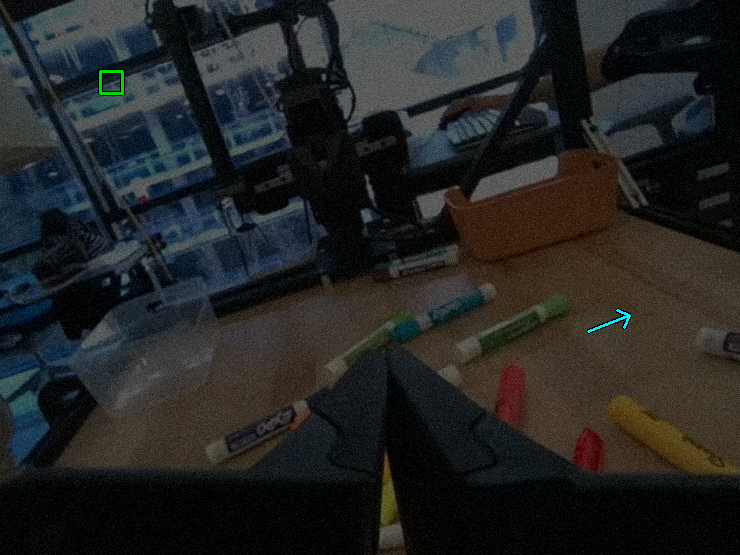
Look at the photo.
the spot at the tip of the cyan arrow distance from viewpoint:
1.5 ft.
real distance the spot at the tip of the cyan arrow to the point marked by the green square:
11.2 ft.
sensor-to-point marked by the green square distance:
9.9 ft.
